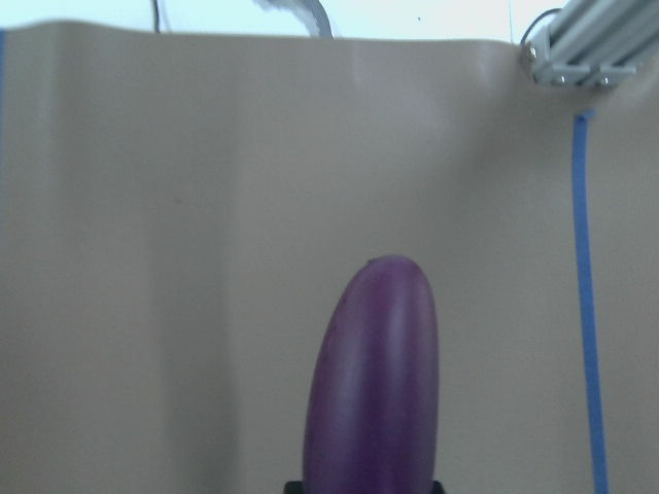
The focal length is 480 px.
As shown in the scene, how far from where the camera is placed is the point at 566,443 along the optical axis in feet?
1.036

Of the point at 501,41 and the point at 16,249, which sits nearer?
the point at 16,249

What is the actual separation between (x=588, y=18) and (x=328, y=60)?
6.34 inches

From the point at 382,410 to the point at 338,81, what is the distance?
253mm

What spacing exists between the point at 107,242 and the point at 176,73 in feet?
0.398

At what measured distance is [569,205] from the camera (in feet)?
1.091

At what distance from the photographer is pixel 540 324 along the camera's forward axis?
323 mm

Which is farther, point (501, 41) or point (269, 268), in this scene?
point (501, 41)

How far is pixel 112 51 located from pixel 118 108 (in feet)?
0.131

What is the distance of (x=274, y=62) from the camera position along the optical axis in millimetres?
327

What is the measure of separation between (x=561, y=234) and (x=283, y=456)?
23.8cm

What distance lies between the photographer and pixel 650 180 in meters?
0.339

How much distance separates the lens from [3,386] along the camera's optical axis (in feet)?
0.964

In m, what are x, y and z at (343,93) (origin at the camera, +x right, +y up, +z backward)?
(0.010, 0.107, -0.329)

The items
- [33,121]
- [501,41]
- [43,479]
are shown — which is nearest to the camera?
[43,479]

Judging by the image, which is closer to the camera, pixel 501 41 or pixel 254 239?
pixel 254 239

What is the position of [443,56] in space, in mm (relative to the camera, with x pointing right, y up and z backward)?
(80, 136, -336)

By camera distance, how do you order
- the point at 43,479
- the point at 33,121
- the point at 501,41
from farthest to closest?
1. the point at 501,41
2. the point at 33,121
3. the point at 43,479

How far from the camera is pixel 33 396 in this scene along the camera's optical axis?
0.295 meters

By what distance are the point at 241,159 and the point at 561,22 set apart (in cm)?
22.0

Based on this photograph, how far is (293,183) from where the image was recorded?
320 millimetres

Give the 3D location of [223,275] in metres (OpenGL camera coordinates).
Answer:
(-0.069, -0.017, -0.310)

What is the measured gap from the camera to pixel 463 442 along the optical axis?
0.311 m
